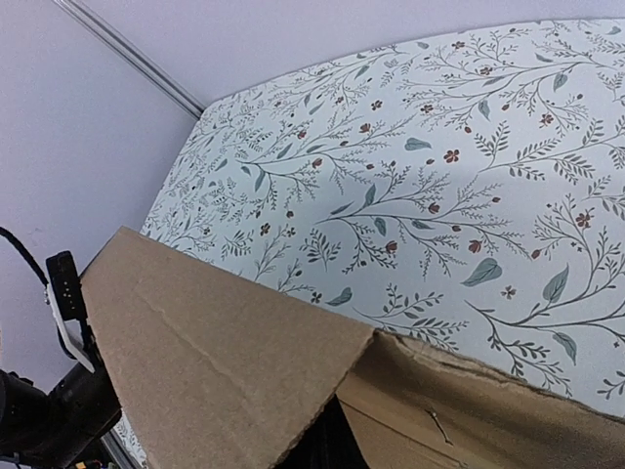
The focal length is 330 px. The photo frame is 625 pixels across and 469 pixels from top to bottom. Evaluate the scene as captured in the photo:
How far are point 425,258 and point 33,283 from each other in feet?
2.338

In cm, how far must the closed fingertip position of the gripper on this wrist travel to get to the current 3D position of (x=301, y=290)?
24.4

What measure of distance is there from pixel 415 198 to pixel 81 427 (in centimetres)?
37.0

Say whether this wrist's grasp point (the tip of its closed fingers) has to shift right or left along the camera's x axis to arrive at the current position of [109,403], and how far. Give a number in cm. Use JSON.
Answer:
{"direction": "left", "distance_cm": 17.3}

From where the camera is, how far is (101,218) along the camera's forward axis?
0.626 metres

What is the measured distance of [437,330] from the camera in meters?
0.242

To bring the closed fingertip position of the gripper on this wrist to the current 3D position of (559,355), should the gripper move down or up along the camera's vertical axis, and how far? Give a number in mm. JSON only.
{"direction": "down", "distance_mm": 33}

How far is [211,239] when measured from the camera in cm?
47.1

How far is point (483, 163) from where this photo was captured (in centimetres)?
28.0

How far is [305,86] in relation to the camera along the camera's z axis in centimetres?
52.5

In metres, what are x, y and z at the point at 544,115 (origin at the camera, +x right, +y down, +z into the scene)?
(0.226, -0.115, 0.259)

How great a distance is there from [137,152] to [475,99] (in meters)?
0.692

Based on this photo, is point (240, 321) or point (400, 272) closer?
point (240, 321)

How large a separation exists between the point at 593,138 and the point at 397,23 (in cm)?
32.2

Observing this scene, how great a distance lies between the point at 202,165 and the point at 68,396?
480 mm

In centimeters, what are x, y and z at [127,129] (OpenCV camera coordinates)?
(-42.8, -23.7, 65.7)

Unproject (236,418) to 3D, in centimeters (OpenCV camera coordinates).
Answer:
(-1.9, 4.7, 7.3)

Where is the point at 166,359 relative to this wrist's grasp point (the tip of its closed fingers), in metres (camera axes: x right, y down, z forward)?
(-0.052, -0.009, 0.008)

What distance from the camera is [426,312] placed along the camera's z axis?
25.4 centimetres

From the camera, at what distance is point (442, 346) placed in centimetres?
23.3

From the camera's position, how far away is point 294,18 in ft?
1.518

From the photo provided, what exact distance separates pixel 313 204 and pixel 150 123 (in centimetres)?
55.2

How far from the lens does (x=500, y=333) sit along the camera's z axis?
21.1cm

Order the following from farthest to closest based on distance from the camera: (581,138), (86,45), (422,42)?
(86,45)
(422,42)
(581,138)

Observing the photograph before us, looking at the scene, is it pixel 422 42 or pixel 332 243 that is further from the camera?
pixel 422 42

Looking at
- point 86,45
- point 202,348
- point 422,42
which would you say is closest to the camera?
point 202,348

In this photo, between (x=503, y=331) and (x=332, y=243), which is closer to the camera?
(x=503, y=331)
